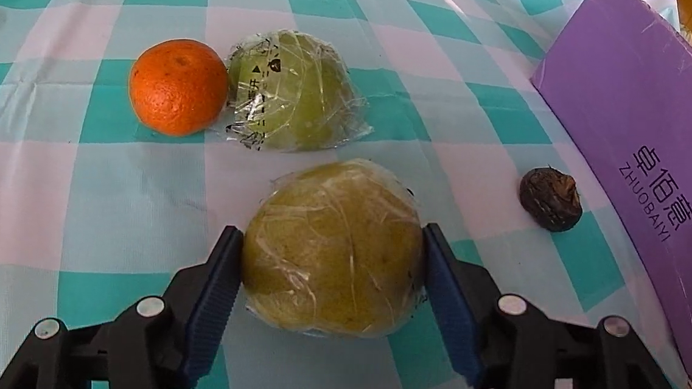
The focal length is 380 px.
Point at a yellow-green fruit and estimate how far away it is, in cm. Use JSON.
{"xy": [333, 247], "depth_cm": 9.9}
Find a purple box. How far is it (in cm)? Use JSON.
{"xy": [596, 69], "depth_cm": 22.3}
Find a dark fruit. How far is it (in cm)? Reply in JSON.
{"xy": [549, 195], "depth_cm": 17.0}
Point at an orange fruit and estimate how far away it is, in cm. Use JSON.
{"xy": [177, 82], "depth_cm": 13.1}
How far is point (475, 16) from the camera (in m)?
0.35
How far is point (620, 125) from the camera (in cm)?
20.5
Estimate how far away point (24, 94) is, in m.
0.14
